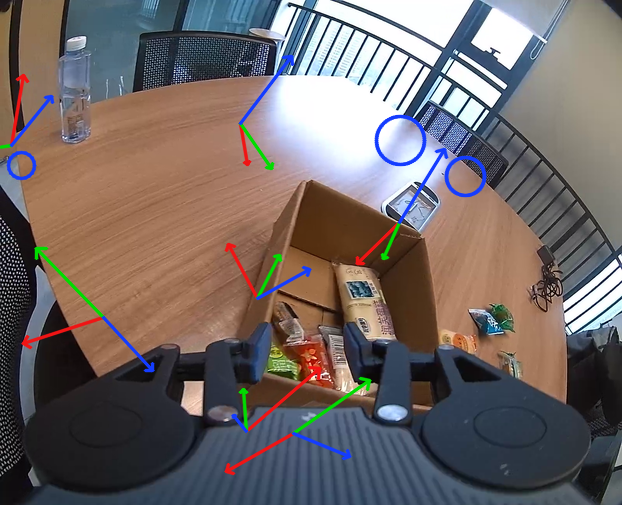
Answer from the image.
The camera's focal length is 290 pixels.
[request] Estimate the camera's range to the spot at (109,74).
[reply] around 1249mm
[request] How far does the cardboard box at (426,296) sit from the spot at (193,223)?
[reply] around 282mm
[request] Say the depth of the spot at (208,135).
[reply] around 462mm
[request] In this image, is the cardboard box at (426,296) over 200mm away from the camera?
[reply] yep
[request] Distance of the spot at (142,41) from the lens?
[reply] around 501mm
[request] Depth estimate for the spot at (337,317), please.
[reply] around 330mm
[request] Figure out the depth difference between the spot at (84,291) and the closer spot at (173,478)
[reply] around 195mm
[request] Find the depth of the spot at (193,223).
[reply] around 340mm
